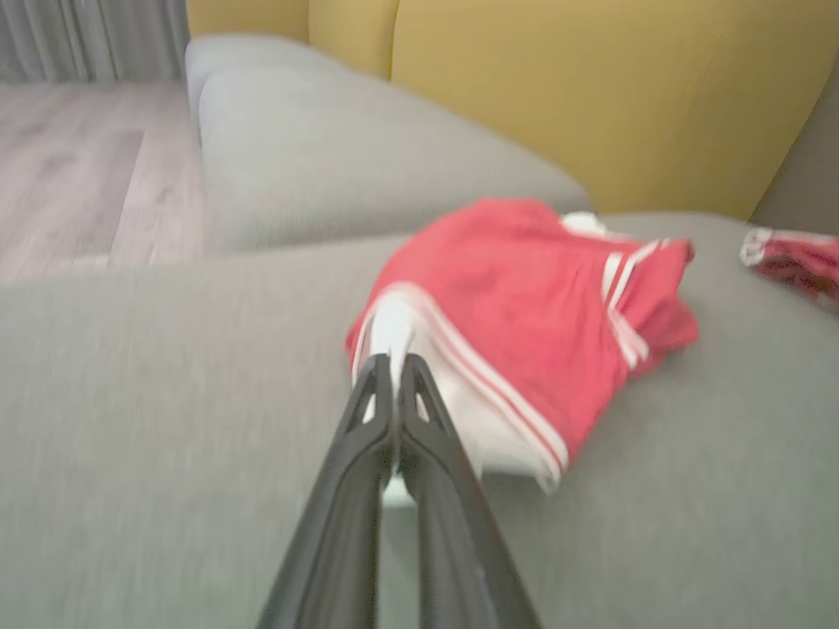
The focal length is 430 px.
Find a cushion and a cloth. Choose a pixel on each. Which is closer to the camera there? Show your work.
Cushion: pixel (84, 420), depth ≈ 18.5 cm
Cloth: pixel (535, 307), depth ≈ 21.6 cm
Compare the depths: 18.5 < 21.6
Answer: cushion
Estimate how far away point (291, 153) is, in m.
0.601
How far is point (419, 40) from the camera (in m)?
1.222
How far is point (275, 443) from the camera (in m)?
0.184
